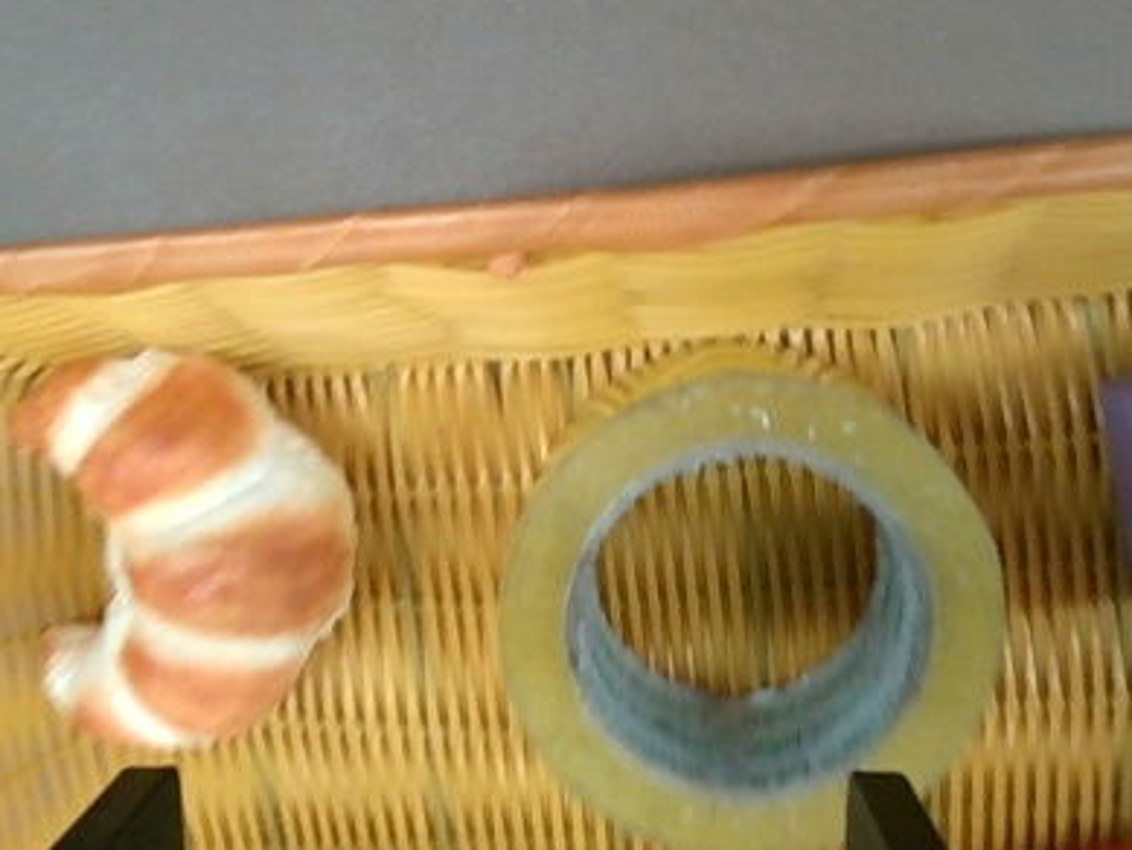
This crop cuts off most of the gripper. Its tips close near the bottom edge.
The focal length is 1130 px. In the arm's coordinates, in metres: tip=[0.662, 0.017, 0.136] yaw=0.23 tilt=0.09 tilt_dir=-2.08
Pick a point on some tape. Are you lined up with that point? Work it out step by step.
Tape: at (696, 769)
Where the gripper would land: (562, 634)
Offset right in the picture ≈ 0.029 m
Offset up in the picture ≈ -0.037 m
Picture right, in the arm's axes = (cos(yaw), sin(yaw)) = (cos(0.23), sin(0.23)) = (0.974, 0.228)
Picture up, in the arm's axes = (-sin(yaw), cos(yaw)) = (-0.228, 0.974)
Move = offset right × picture right + offset up × picture up = 0.029 × (0.974, 0.228) + (-0.037) × (-0.228, 0.974) = (0.037, -0.029) m
Goal = tip + move = (0.662, 0.017) + (0.037, -0.029) = (0.699, -0.012) m
Distance to move = √(0.037² + (-0.029)²) = 0.047 m
Lined up (within 0.02 m)? 0.047 ≥ 0.02, so no
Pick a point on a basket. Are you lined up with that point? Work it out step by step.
Basket: at (385, 819)
Where the gripper would land: (562, 634)
Offset right in the picture ≈ -0.054 m
Offset up in the picture ≈ -0.072 m
Picture right, in the arm's axes = (cos(yaw), sin(yaw)) = (cos(0.23), sin(0.23)) = (0.974, 0.228)
Picture up, in the arm's axes = (-sin(yaw), cos(yaw)) = (-0.228, 0.974)
Move = offset right × picture right + offset up × picture up = -0.054 × (0.974, 0.228) + (-0.072) × (-0.228, 0.974) = (-0.036, -0.082) m
Goal = tip + move = (0.662, 0.017) + (-0.036, -0.082) = (0.626, -0.065) m
Distance to move = √((-0.036)² + (-0.082)²) = 0.090 m
Lined up (within 0.02 m)? 0.090 ≥ 0.02, so no
